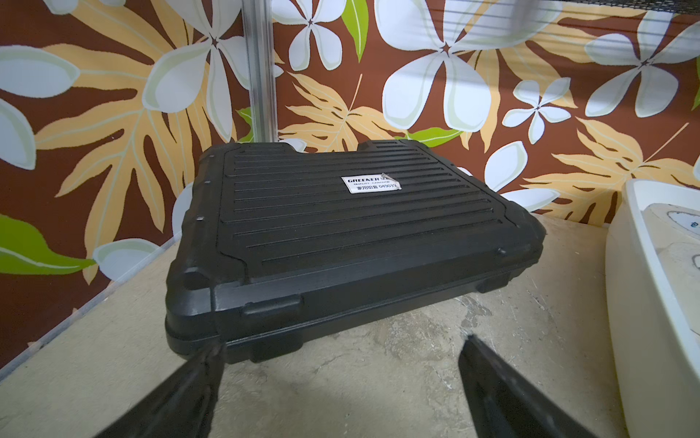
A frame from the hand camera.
the black case at (302,260) left-right relation to gripper ... Left
forward gap from the fingertips along the approach axis to the black case at (302,260) ... 9.0 cm
